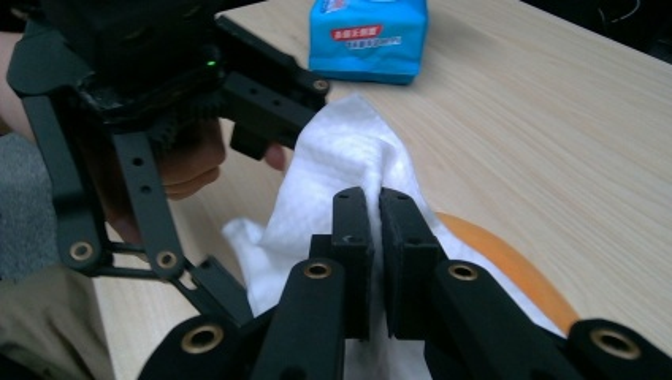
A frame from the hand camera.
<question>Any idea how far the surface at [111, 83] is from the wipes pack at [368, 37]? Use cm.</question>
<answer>Approx. 25.5 cm.</answer>
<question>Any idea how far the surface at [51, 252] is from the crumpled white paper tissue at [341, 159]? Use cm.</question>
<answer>Approx. 115.4 cm.</answer>
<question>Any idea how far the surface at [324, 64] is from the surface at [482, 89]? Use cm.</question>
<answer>Approx. 16.5 cm.</answer>
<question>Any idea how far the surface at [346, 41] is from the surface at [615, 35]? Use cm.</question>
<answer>Approx. 158.3 cm.</answer>
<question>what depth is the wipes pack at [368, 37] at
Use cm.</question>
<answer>Approx. 32.2 cm.</answer>
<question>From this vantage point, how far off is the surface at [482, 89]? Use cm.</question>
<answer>Approx. 35.5 cm.</answer>
